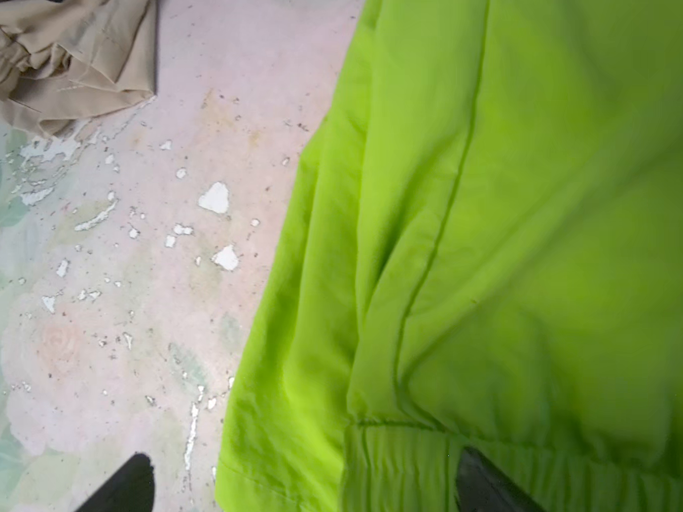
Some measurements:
Prompt: What's the distance to the green shorts seen at (x=542, y=219) from the camera position? Round it. Reply in plain English.
Response: The z-distance from the camera to the green shorts seen at (x=542, y=219) is 5 inches.

Prompt: How far off is the spot at pixel (x=428, y=172) from whoever took this picture? Round it. Reply in plain English.
Response: The depth of the spot at pixel (x=428, y=172) is 6 inches.

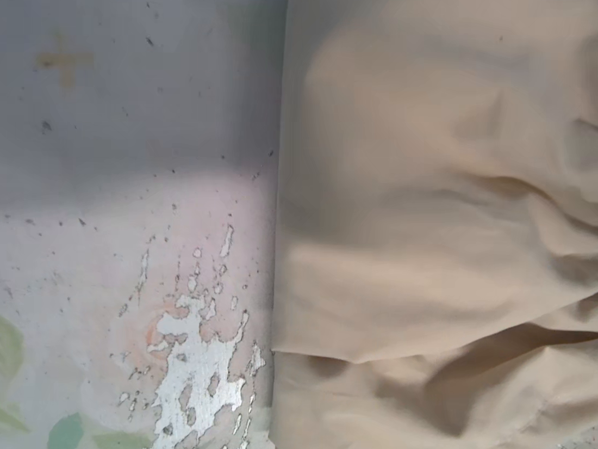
Prompt: What's the distance to the spot at pixel (x=584, y=385) from the camera position? Round it. Reply in plain English.
Response: The z-distance from the camera to the spot at pixel (x=584, y=385) is 8 inches.

Prompt: How far off is the spot at pixel (x=519, y=412) from whoever took this picture? Round it. Reply in plain English.
Response: The depth of the spot at pixel (x=519, y=412) is 7 inches.

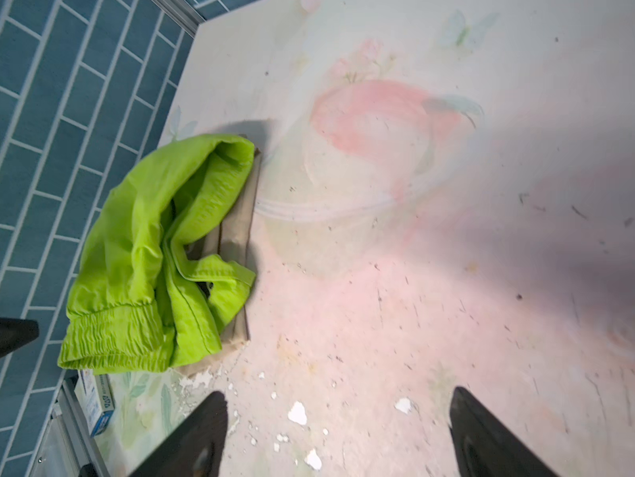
Prompt: What's the distance to the spot at pixel (x=182, y=134) from the camera position? Round it. Reply in plain English.
Response: The z-distance from the camera to the spot at pixel (x=182, y=134) is 20 inches.

Prompt: How far off is the spot at pixel (x=225, y=70) from whoever took this picture? Round it. Reply in plain English.
Response: The depth of the spot at pixel (x=225, y=70) is 18 inches.

